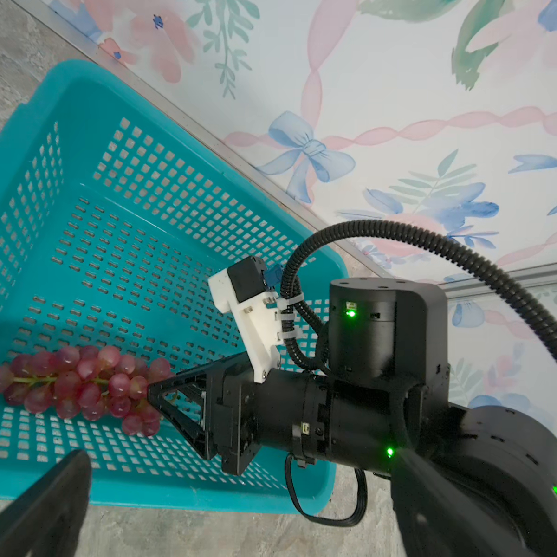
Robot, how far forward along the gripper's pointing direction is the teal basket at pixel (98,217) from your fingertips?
24.4 cm
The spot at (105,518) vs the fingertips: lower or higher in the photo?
lower
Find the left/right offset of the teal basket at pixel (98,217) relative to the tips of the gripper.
left: 14.3 cm
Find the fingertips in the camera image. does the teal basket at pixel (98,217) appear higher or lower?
higher
